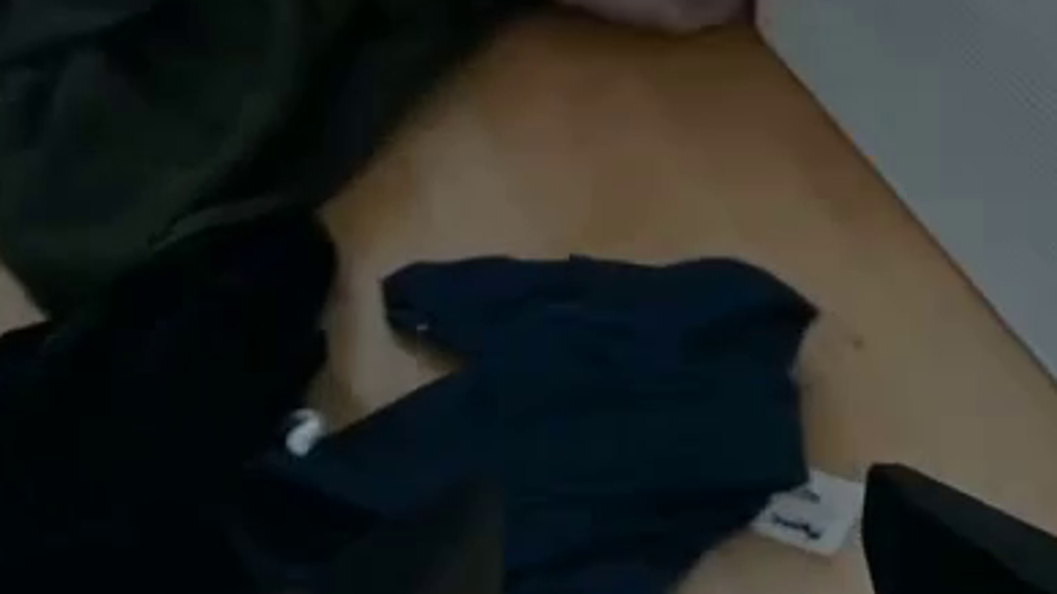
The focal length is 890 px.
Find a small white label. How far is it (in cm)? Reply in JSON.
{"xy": [813, 516], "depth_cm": 34.7}
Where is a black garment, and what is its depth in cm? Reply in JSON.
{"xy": [619, 404], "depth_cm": 30.4}
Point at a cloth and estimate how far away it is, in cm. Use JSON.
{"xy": [134, 31], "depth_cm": 38.4}
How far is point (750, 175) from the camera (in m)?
0.44
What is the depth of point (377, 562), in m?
0.08
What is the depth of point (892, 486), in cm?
9.7
